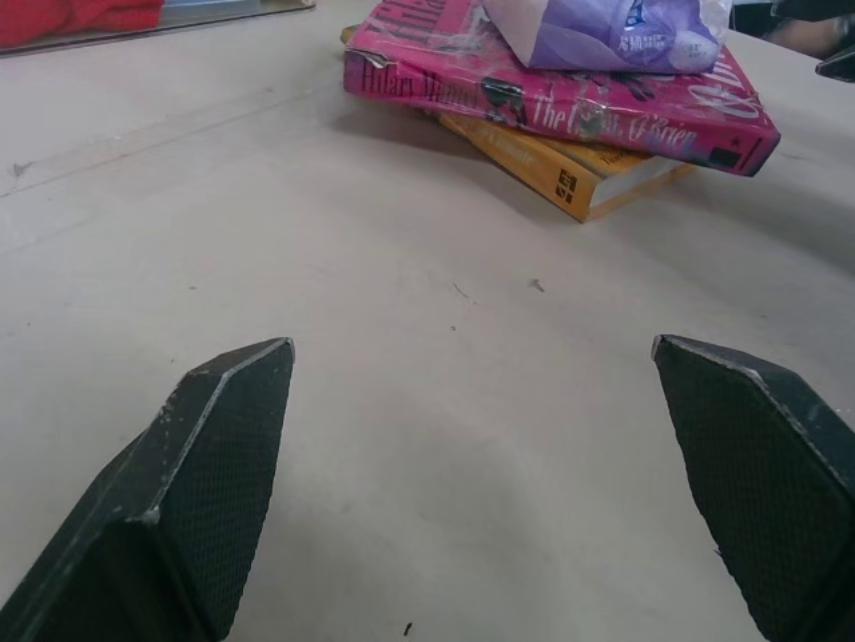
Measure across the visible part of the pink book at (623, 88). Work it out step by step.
True size: about 23.7 cm
Edge pixels: (354, 33), (770, 118)
Apparent size = sqrt((770 - 354)^2 + (118 - 33)^2) = 425 px
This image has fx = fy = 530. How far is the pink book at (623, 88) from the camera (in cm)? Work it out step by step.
Depth = focal length * true size / apparent size = 530 * 23.7 / 425 = 29.6 cm
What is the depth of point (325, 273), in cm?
22.6
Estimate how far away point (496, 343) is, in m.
0.21
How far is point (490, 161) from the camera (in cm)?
32.9
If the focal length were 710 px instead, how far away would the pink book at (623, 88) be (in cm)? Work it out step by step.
Depth = focal length * true size / apparent size = 710 * 23.7 / 425 = 39.6 cm
